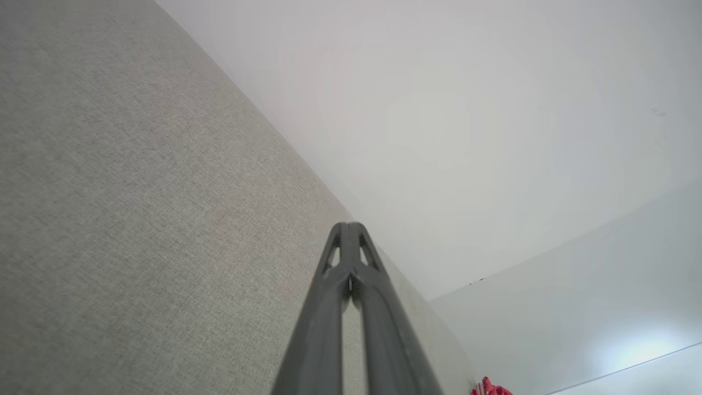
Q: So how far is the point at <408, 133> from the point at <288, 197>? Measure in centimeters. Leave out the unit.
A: 37.0
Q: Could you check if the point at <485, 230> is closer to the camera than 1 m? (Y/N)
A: Y
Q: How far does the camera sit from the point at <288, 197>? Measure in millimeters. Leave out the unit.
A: 335
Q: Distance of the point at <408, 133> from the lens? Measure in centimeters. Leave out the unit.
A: 60.2
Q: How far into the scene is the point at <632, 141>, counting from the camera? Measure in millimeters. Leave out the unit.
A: 586
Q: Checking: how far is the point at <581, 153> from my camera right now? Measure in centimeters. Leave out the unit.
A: 60.3
